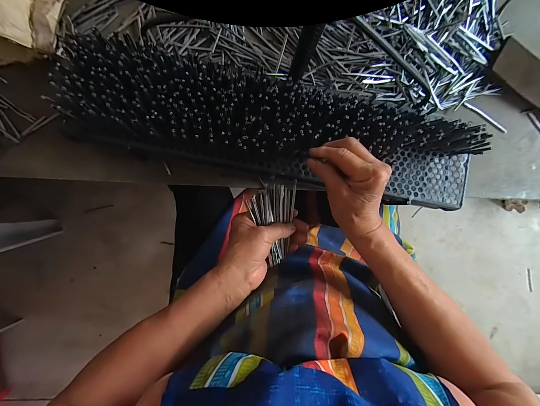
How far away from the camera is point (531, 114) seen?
0.494m

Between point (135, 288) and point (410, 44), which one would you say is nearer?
point (410, 44)

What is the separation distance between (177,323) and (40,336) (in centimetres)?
96.6

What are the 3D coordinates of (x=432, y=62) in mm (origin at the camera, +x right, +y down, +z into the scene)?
(295, -257, 454)

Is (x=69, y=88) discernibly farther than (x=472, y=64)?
No

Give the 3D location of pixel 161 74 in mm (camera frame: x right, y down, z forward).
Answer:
(-139, -163, 317)

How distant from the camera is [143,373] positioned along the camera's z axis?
0.258 m

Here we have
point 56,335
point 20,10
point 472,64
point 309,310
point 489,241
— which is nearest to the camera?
point 309,310

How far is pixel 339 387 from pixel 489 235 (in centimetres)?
125.7

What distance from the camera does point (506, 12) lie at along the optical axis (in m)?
0.486

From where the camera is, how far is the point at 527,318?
1.064 m

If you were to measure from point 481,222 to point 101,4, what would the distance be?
4.596ft

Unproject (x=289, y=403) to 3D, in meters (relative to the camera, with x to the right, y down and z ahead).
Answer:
(0.012, 0.124, 0.154)

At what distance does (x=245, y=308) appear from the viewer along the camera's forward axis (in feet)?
1.007

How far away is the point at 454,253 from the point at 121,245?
1318 millimetres

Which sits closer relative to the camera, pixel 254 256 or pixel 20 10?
pixel 254 256

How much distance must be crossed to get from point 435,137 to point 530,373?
139.3 cm

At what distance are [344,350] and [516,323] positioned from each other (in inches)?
52.33

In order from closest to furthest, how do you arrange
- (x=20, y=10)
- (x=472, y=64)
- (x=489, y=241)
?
(x=20, y=10) → (x=472, y=64) → (x=489, y=241)

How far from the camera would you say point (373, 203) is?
282 mm

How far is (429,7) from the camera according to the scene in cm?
44.7

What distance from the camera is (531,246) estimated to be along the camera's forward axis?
1074mm

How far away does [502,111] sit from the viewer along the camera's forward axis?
0.495 m
